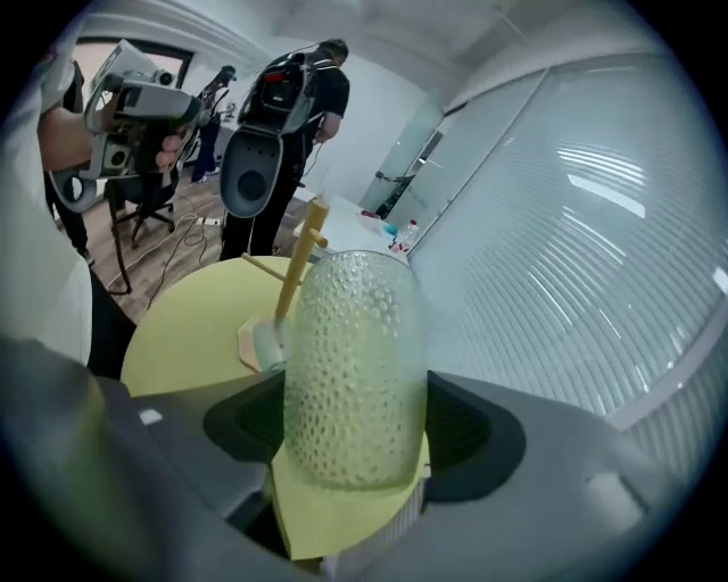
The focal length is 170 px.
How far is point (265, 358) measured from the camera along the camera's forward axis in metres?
0.23

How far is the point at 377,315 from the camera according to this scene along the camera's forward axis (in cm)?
7.0

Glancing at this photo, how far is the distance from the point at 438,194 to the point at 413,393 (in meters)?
1.33

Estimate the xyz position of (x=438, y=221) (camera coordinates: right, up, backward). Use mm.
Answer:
(481, 408, -965)

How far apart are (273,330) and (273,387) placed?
23.2cm

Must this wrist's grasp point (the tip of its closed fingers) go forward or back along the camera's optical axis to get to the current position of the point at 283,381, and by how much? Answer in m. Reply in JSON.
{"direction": "back", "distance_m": 0.037}

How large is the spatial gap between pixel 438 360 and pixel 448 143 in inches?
72.35

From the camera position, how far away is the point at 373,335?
6.7 cm

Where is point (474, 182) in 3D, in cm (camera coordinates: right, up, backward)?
(62.5, 57.3, -74.8)

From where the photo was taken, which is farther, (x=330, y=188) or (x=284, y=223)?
(x=330, y=188)

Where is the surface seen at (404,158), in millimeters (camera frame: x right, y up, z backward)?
(715, 2090, -2357)

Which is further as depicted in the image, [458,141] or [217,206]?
[217,206]

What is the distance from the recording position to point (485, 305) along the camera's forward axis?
495 mm

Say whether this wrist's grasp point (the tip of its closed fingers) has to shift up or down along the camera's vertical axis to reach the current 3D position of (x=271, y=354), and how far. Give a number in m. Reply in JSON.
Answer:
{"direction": "down", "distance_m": 0.049}

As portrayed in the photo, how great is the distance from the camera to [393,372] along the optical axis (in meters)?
0.06

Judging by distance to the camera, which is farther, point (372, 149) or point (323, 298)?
point (372, 149)

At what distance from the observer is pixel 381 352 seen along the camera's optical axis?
0.212 feet

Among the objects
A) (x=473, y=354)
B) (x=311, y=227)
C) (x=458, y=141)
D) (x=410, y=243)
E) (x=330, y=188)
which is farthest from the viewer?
(x=330, y=188)

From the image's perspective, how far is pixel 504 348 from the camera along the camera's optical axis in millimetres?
378

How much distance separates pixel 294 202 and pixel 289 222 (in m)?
0.67

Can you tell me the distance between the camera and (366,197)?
9.121 ft

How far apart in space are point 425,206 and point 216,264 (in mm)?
1314

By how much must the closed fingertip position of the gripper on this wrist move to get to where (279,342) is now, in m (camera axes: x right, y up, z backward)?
(-0.120, -0.034, -0.142)

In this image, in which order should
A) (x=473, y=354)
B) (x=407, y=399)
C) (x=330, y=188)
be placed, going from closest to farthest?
(x=407, y=399) < (x=473, y=354) < (x=330, y=188)

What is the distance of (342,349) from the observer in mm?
64

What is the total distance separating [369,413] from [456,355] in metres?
0.59

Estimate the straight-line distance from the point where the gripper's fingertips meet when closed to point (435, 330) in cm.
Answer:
64.9
